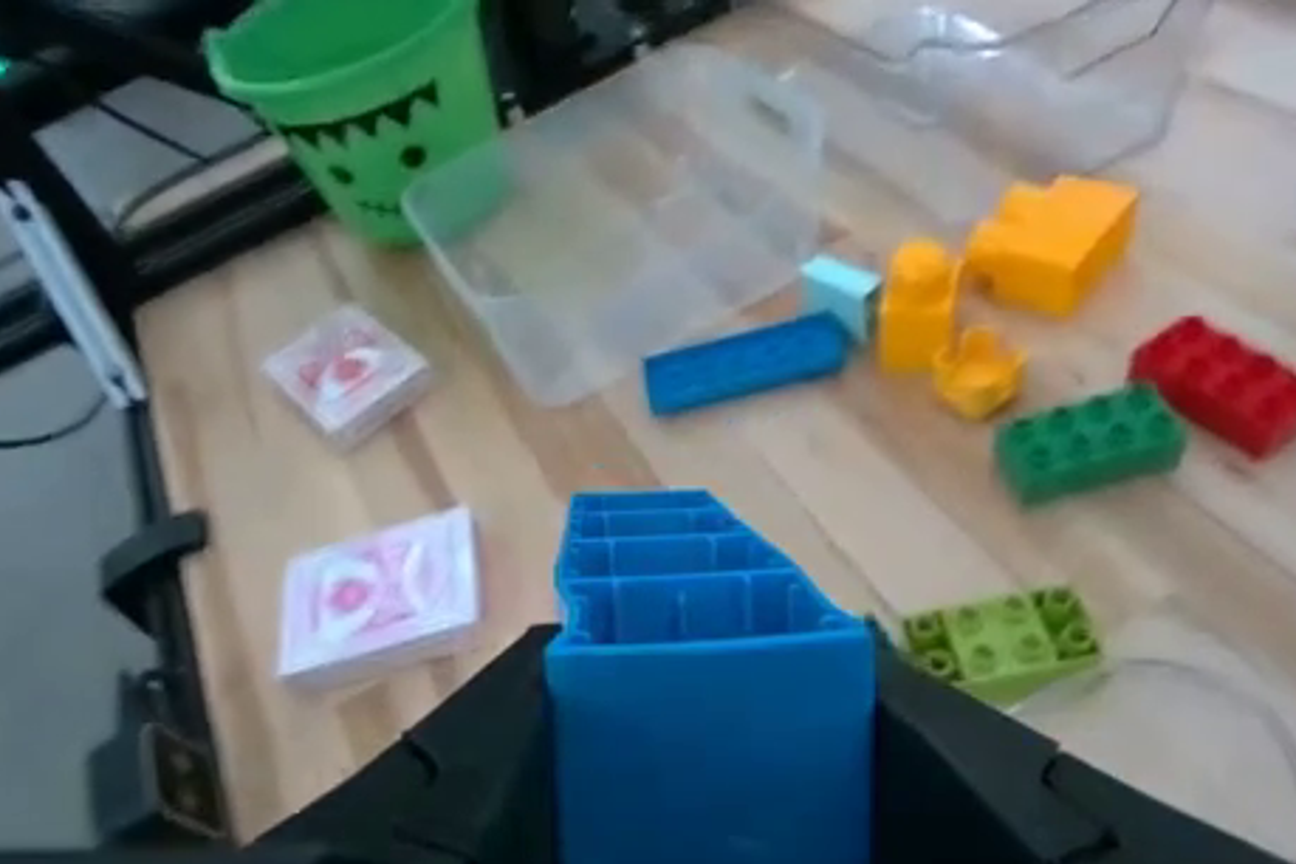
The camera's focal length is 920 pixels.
Question: If the blue brick at pixel (794,351) stays put and the green brick at pixel (1108,439) is nudged sideways toward it, is the green brick at pixel (1108,439) nudged left or right?
A. right
B. left
Answer: B

Question: If the blue brick at pixel (794,351) and the green brick at pixel (1108,439) were packed into a tray keeping their left-to-right order from the photo, which end would the green brick at pixel (1108,439) go in, left or right?
A. left
B. right
Answer: B

